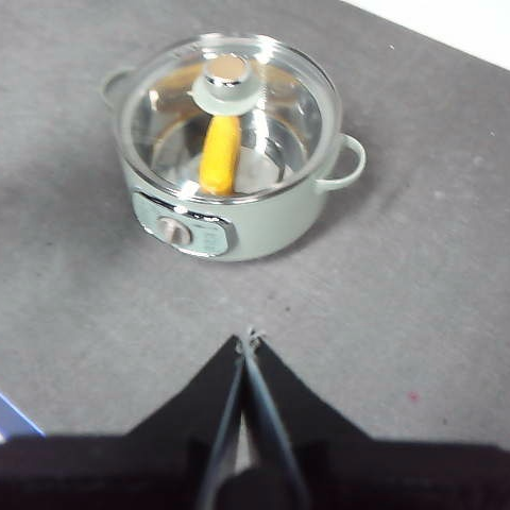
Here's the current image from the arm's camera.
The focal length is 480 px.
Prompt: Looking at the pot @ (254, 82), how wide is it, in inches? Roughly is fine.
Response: 9

